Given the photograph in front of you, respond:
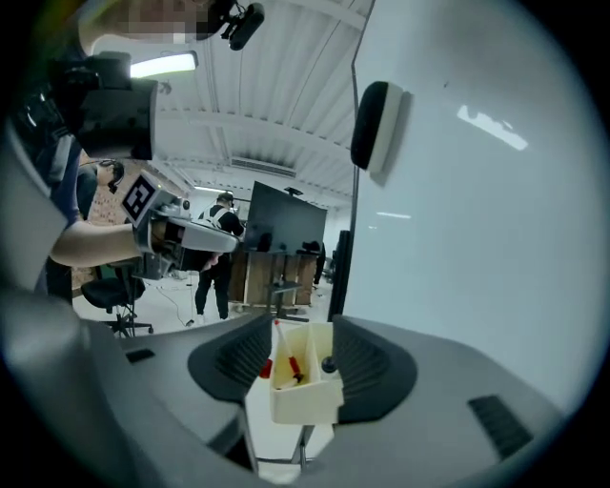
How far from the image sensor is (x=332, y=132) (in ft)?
6.315

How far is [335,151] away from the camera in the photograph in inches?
87.87

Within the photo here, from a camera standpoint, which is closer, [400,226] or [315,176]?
[400,226]

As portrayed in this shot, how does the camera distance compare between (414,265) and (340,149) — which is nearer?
(414,265)

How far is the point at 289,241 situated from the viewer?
1.752 meters

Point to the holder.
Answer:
(303, 382)

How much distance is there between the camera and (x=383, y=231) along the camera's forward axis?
145mm

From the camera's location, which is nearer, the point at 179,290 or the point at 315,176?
the point at 179,290

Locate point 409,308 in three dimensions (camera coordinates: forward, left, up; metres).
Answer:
(0.092, -0.083, -0.051)

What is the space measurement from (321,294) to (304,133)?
3276 mm

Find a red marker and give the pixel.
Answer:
(293, 365)

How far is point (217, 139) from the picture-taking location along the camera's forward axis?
7.221 feet

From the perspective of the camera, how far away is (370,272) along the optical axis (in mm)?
164

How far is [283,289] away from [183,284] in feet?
8.121

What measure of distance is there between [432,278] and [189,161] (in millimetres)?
4452

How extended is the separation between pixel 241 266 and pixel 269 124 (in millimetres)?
2217

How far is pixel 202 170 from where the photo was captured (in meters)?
2.936

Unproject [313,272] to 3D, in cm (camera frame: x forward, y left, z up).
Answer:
(224.3, -15.6, -46.0)

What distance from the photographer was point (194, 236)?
17.4cm
